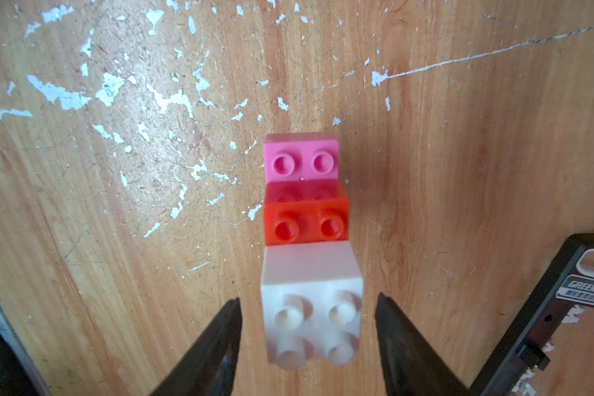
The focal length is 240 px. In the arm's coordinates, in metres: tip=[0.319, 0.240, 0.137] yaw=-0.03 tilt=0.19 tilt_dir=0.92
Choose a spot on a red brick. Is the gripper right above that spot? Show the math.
Red brick: pixel (308, 221)
Spot straight below the gripper: (310, 311)
Error right in the picture ≈ -0.001 m
Error up in the picture ≈ 0.033 m
Picture right, in the arm's axes = (cos(yaw), sin(yaw)) = (cos(-0.03), sin(-0.03)) = (1.000, -0.030)
Picture up, in the arm's axes = (-sin(yaw), cos(yaw)) = (0.030, 1.000)
Move = error right × picture right + error up × picture up = -0.001 × (1.000, -0.030) + 0.033 × (0.030, 1.000) = (0.000, 0.033) m
Target = tip + move = (0.319, 0.240) + (0.000, 0.033) = (0.319, 0.273) m
Length of the move = √(0.000² + 0.033²) = 0.033 m
Lined up (within 0.02 m)? 0.033 ≥ 0.02, so no
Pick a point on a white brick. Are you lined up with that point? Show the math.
White brick: pixel (311, 300)
Spot straight below the gripper: (310, 311)
Error right in the picture ≈ -0.002 m
Error up in the picture ≈ 0.018 m
Picture right, in the arm's axes = (cos(yaw), sin(yaw)) = (cos(-0.03), sin(-0.03)) = (1.000, -0.030)
Picture up, in the arm's axes = (-sin(yaw), cos(yaw)) = (0.030, 1.000)
Move = error right × picture right + error up × picture up = -0.002 × (1.000, -0.030) + 0.018 × (0.030, 1.000) = (-0.001, 0.018) m
Target = tip + move = (0.319, 0.240) + (-0.001, 0.018) = (0.318, 0.258) m
Length of the move = √((-0.001)² + 0.018²) = 0.018 m
Lined up (within 0.02 m)? 0.018 < 0.02, so yes
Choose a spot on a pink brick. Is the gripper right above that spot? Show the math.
Pink brick: pixel (302, 157)
Spot straight below the gripper: (310, 311)
Error right in the picture ≈ -0.002 m
Error up in the picture ≈ 0.051 m
Picture right, in the arm's axes = (cos(yaw), sin(yaw)) = (cos(-0.03), sin(-0.03)) = (1.000, -0.030)
Picture up, in the arm's axes = (-sin(yaw), cos(yaw)) = (0.030, 1.000)
Move = error right × picture right + error up × picture up = -0.002 × (1.000, -0.030) + 0.051 × (0.030, 1.000) = (0.000, 0.051) m
Target = tip + move = (0.319, 0.240) + (0.000, 0.051) = (0.319, 0.291) m
Length of the move = √(0.000² + 0.051²) = 0.051 m
Lined up (within 0.02 m)? 0.051 ≥ 0.02, so no
